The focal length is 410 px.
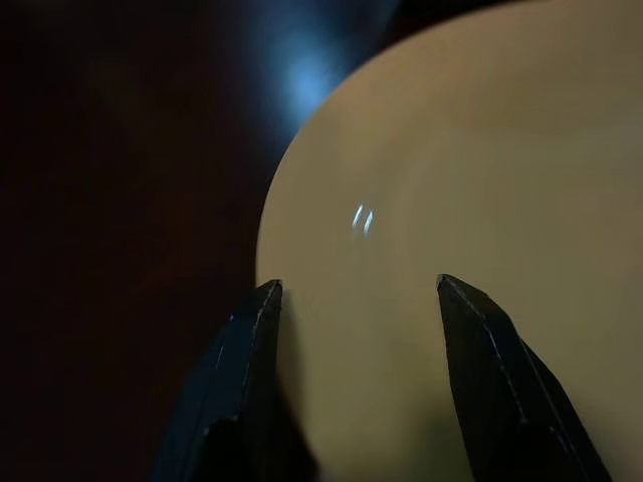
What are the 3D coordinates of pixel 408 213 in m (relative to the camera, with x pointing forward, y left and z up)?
(0.134, -0.027, 0.009)

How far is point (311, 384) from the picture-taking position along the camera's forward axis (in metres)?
0.096

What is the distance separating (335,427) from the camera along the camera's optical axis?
0.299 ft

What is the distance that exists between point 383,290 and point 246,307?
40 mm

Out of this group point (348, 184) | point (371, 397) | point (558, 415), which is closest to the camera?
point (558, 415)

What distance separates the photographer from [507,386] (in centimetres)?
6.6

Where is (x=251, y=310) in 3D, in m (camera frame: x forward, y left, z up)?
(0.100, 0.018, -0.017)

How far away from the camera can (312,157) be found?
0.445 feet

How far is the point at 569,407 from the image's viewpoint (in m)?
0.073

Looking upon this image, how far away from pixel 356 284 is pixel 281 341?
0.034 metres

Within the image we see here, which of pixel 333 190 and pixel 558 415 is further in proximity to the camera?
pixel 333 190

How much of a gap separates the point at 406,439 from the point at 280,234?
6.5 cm

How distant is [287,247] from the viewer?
12.1cm

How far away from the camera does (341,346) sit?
0.340 ft

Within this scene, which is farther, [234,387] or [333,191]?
[333,191]

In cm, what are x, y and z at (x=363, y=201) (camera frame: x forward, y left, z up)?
(13.2, -1.2, 1.2)

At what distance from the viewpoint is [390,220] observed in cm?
13.1

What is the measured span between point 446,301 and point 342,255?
3.6 centimetres

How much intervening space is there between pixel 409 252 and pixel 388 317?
0.025 metres

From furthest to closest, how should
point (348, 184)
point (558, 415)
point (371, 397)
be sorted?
point (348, 184)
point (371, 397)
point (558, 415)

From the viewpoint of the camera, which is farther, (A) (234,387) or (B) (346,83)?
(B) (346,83)

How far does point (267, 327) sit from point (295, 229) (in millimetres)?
35

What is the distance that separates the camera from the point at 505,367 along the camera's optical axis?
70 millimetres
